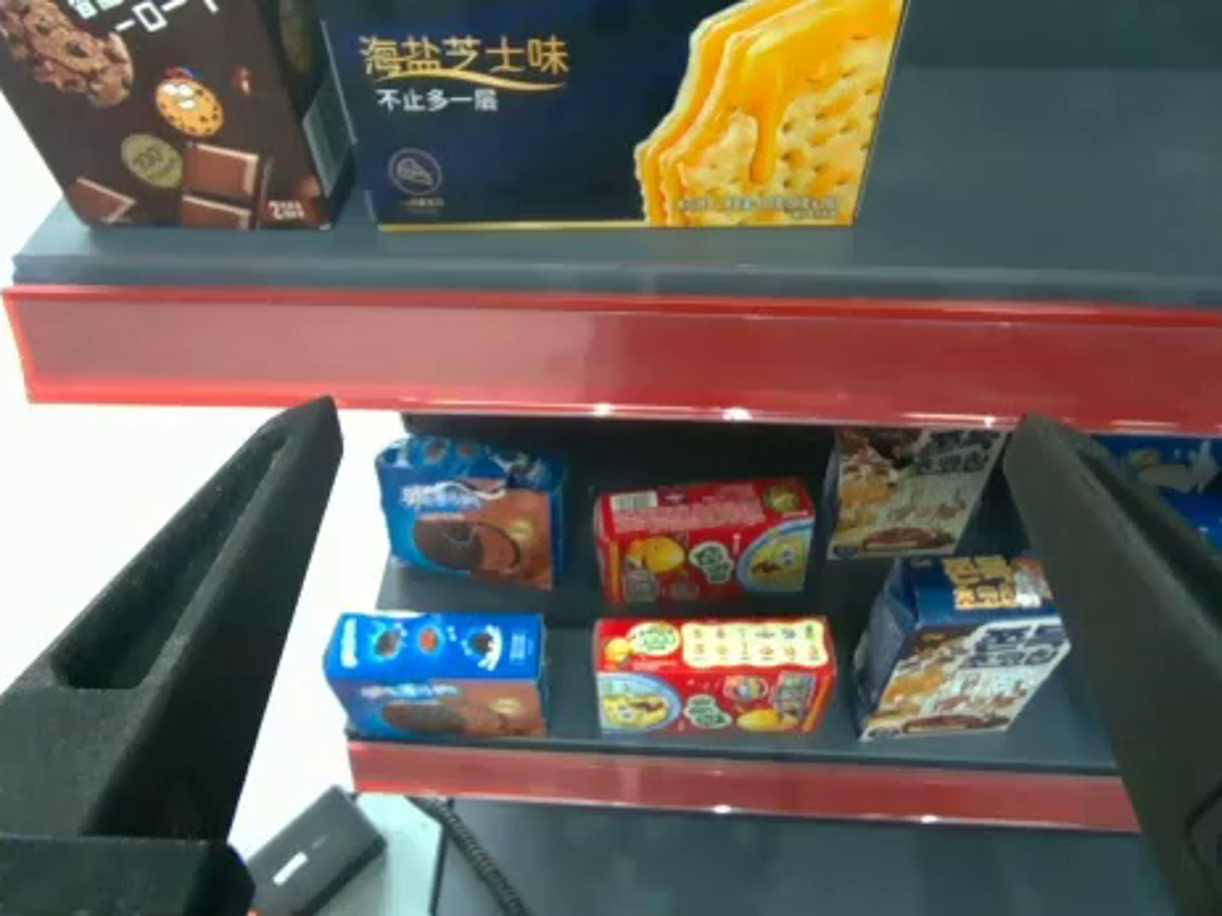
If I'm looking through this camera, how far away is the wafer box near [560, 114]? Roughly 0.233 metres.
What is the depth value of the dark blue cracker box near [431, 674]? The dark blue cracker box near [431, 674] sits about 0.508 metres away.
